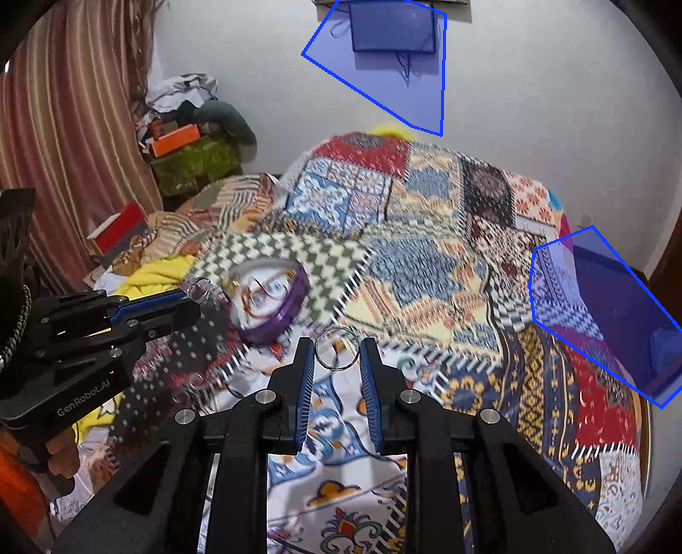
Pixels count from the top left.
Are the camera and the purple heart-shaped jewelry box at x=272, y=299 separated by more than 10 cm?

Yes.

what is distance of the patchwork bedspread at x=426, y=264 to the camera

30.6 cm.

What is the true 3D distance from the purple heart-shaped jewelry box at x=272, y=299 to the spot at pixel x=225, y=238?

17.1 cm.

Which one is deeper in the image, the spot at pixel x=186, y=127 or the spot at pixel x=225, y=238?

The spot at pixel x=186, y=127.

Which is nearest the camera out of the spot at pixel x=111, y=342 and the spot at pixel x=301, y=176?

The spot at pixel x=111, y=342.

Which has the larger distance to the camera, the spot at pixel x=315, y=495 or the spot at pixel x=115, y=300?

The spot at pixel x=315, y=495.

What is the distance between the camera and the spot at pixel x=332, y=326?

25.4 cm.

